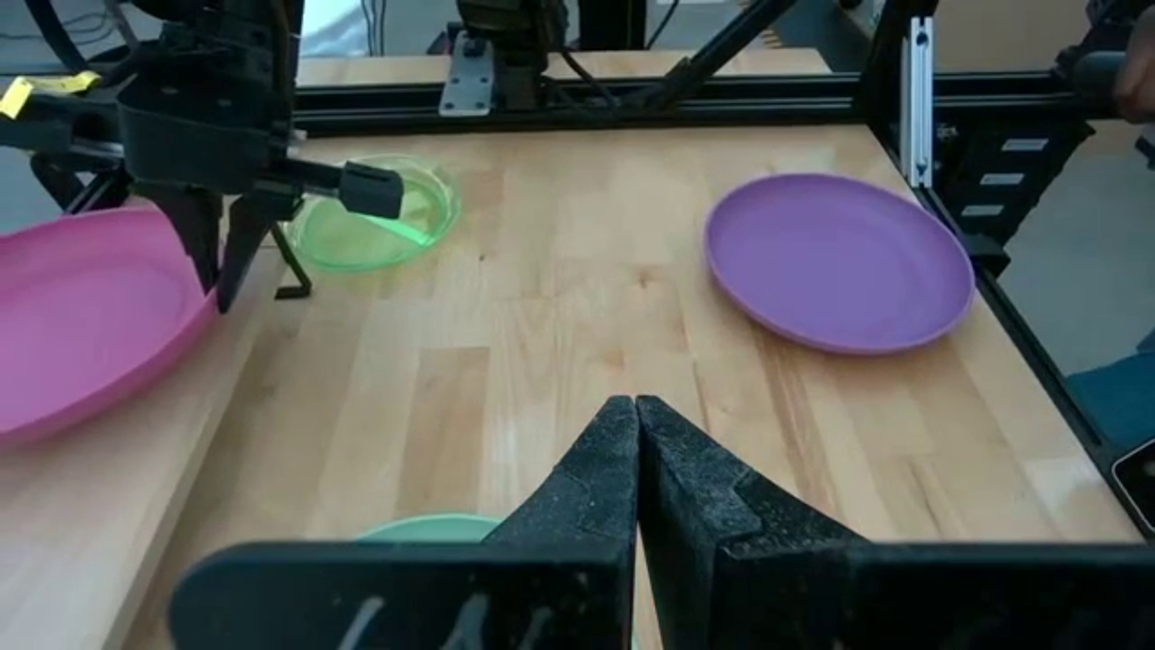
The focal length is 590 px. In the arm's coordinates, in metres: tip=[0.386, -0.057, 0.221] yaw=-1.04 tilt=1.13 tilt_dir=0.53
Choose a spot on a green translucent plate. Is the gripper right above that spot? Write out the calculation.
Green translucent plate: at (347, 242)
Spot straight below the gripper: below the image
Offset right in the image ~ -0.207 m
Offset up in the image ~ 0.328 m
Image right, in the arm's axes = (cos(yaw), sin(yaw)) = (cos(-1.04), sin(-1.04)) = (0.506, -0.862)
Image up, in the arm's axes = (-sin(yaw), cos(yaw)) = (0.862, 0.506)
Move = offset right * image right + offset up * image up = -0.207 * (0.506, -0.862) + 0.328 * (0.862, 0.506) = (0.178, 0.344) m
Target = tip + move = (0.386, -0.057) + (0.178, 0.344) = (0.564, 0.287) m
Distance to move = sqrt(0.178**2 + 0.344**2) = 0.387 m
Lined up (within 0.02 m)? 0.387 >= 0.02, so no
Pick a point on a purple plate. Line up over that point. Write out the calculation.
Purple plate: at (840, 264)
Spot straight below the gripper: below the image
Offset right in the image ~ 0.192 m
Offset up in the image ~ 0.299 m
Image right, in the arm's axes = (cos(yaw), sin(yaw)) = (cos(-1.04), sin(-1.04)) = (0.506, -0.862)
Image up, in the arm's axes = (-sin(yaw), cos(yaw)) = (0.862, 0.506)
Move = offset right * image right + offset up * image up = 0.192 * (0.506, -0.862) + 0.299 * (0.862, 0.506) = (0.355, -0.014) m
Target = tip + move = (0.386, -0.057) + (0.355, -0.014) = (0.741, -0.071) m
Distance to move = sqrt(0.355**2 + (-0.014)**2) = 0.355 m
Lined up already (within 0.02 m)? 0.355 >= 0.02, so no
